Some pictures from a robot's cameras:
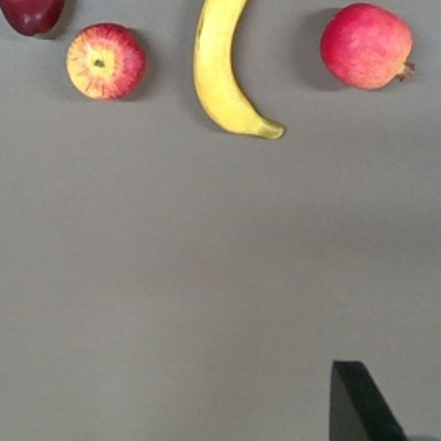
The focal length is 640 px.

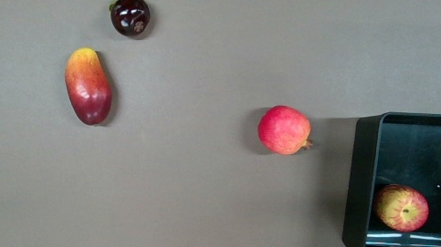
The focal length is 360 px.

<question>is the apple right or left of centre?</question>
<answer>Right</answer>
